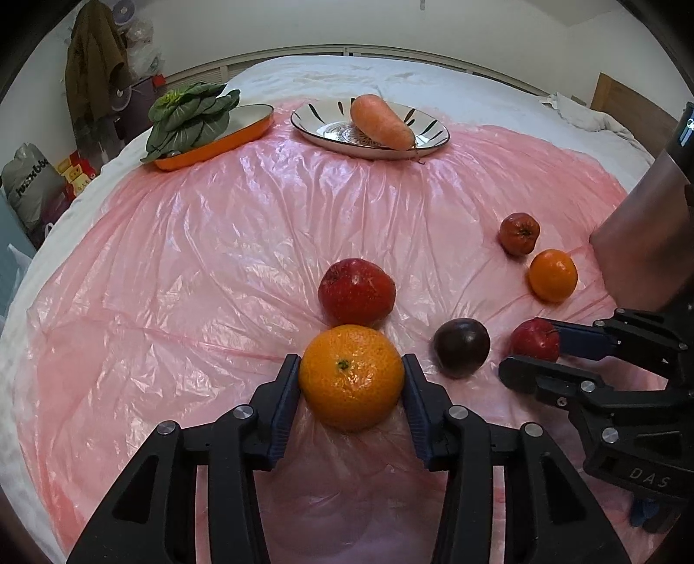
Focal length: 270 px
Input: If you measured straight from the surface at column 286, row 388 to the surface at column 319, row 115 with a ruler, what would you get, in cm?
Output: About 34.1 centimeters.
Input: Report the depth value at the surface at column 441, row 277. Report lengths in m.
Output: About 0.143 meters.
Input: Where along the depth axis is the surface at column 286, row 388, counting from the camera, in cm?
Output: About 9.0 centimeters.
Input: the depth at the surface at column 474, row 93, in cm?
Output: About 50.8 centimeters.
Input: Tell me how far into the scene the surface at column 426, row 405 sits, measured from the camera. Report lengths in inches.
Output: About 3.2 inches.
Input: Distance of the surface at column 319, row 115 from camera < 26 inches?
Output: Yes.
